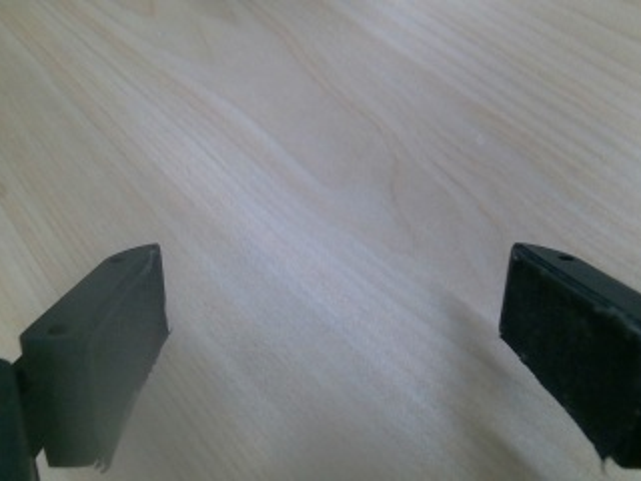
Of point x=553, y=315 and point x=491, y=253, the one sitting further away is point x=491, y=253.
In the real scene, point x=497, y=297 and point x=135, y=149 are separated by 125 mm, point to point.
From the viewpoint of this photo, point x=291, y=325 is 120 mm away.
The depth of point x=497, y=297 is 123 mm.
Measured point to point, point x=291, y=325 and point x=209, y=211 are 45 mm apart.
The camera sees point x=135, y=149 at a depth of 147 mm.
